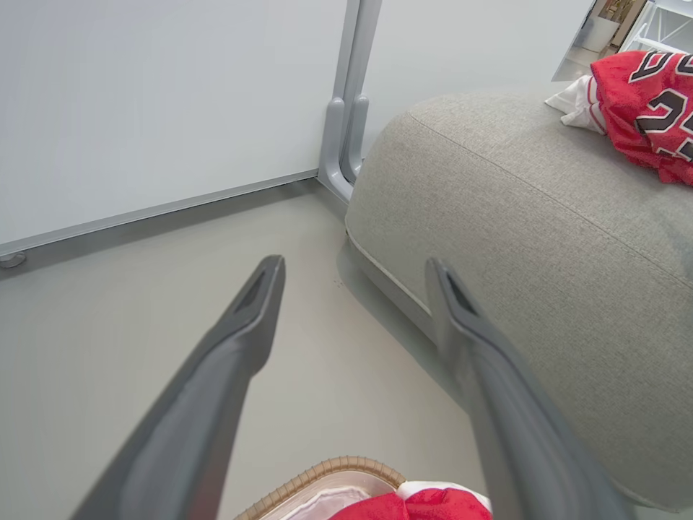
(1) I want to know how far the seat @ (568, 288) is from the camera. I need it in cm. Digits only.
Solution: 35.8
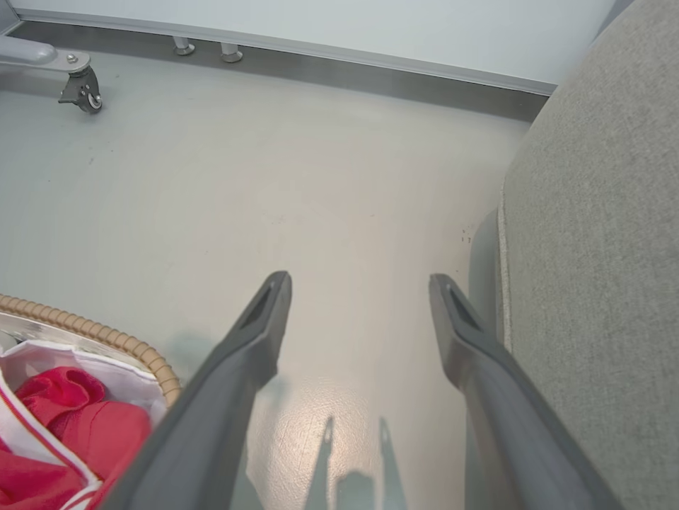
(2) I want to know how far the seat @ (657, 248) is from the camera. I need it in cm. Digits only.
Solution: 14.6
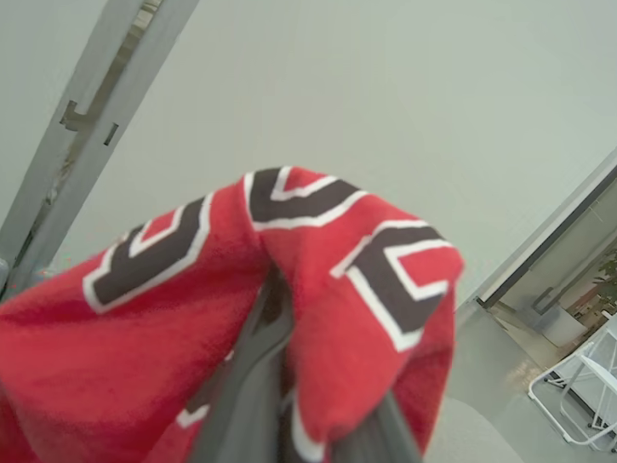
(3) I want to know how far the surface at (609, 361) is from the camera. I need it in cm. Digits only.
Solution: 260.9
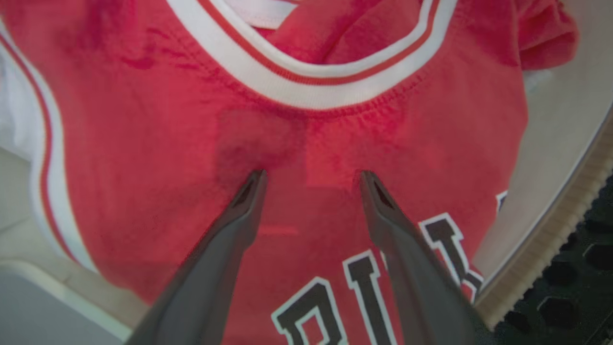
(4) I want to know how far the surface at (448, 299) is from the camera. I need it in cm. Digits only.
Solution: 5.9
